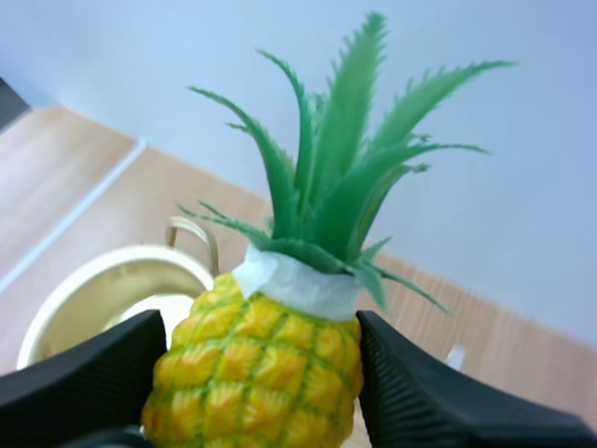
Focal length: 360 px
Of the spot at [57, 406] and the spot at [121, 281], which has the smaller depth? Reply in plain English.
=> The spot at [57, 406], it seems.
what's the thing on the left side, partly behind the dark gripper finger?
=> a cream-coloured pot with a handle
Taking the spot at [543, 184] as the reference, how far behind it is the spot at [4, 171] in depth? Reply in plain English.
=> 27.1 cm more distance.
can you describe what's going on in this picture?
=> a dark gripper is holding a toy pineapple with a yellow body and green plastic leaves, with a white band around the top of the body. behind it is a cream pot on a light wood-look surface. the background is a plain pale wall and everything back there is a bit blurry.
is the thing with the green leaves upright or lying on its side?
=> upright
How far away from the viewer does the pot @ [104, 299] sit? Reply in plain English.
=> Somewhere near 30.6 cm.
